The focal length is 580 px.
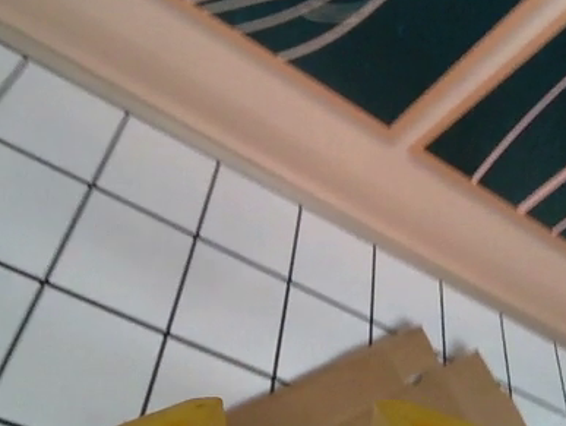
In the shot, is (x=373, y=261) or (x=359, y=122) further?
(x=373, y=261)

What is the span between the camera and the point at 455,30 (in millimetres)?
495

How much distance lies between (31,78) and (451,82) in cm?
37.9

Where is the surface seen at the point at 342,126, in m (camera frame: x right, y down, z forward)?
(0.061, -0.087, 0.585)

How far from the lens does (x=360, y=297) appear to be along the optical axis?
1.949 feet

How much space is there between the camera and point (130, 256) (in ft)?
1.556

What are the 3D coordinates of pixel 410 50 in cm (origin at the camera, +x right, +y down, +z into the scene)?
(11.4, -14.5, 51.4)

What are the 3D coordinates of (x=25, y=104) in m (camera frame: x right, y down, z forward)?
(-0.220, -0.093, 0.496)

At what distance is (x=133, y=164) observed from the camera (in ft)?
1.729

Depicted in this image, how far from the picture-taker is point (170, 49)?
1.786ft

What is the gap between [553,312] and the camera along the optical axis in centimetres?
76.0

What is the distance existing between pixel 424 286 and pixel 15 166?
0.443 m

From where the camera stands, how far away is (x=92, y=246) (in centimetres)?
46.0

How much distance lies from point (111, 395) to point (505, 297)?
20.53 inches

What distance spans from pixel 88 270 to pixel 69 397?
9.9 centimetres

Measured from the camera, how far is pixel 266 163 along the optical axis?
62.1 cm

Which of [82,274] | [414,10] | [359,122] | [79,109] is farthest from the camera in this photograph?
[359,122]

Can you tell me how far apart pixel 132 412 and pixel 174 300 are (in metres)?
0.097

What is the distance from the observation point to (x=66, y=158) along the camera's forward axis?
49.1 cm

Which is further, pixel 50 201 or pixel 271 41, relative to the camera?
pixel 271 41

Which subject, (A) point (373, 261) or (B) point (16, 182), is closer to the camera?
(B) point (16, 182)

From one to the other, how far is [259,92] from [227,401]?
11.41 inches

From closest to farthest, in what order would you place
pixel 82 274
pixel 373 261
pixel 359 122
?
1. pixel 82 274
2. pixel 359 122
3. pixel 373 261
